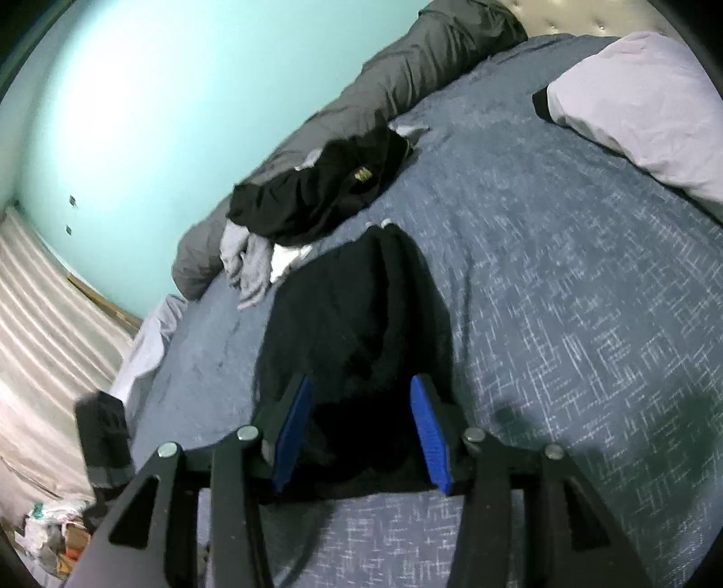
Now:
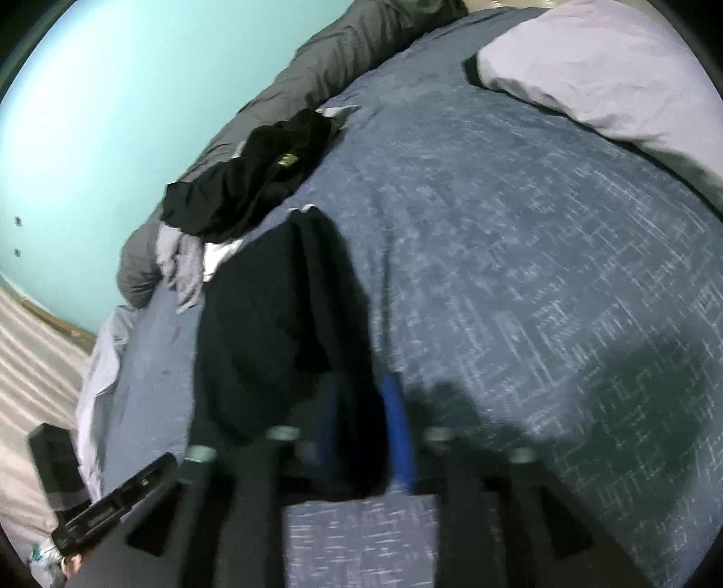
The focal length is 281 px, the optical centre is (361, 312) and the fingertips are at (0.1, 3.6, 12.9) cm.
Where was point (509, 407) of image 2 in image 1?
[571, 415]
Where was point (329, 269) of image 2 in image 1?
[409, 284]
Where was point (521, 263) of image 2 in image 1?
[585, 294]
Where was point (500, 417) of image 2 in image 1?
[563, 424]
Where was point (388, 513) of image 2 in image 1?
[453, 508]
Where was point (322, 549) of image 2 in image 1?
[381, 542]
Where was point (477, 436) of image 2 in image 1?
[540, 439]
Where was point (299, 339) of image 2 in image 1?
[372, 345]
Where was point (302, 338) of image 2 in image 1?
[376, 345]
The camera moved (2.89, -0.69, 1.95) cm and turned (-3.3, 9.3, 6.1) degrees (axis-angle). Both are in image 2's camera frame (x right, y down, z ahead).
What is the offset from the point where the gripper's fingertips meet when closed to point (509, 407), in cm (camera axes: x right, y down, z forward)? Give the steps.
In image 1: (571, 415)
Lens distortion: too large to triangulate
Depth by eye ≈ 11.2 cm
Right of the camera ≈ 6.9 cm
Down from the camera ≈ 4.5 cm
From the fingertips = (right, down, depth) − fingertips = (6.9, 4.5, 11.2) − (0.1, 3.6, 12.9) = (6.8, 0.9, -1.7) cm
Between the fingers? no
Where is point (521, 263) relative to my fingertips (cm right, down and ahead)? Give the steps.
In image 1: (585, 294)
Lens distortion: too large to triangulate
Depth by eye ≈ 14.4 cm
Right of the camera ≈ 9.4 cm
Down from the camera ≈ -2.8 cm
From the fingertips = (right, down, depth) − fingertips = (9.4, -2.8, 14.4) − (0.1, 3.6, 12.9) = (9.3, -6.4, 1.5) cm
Between the fingers? no
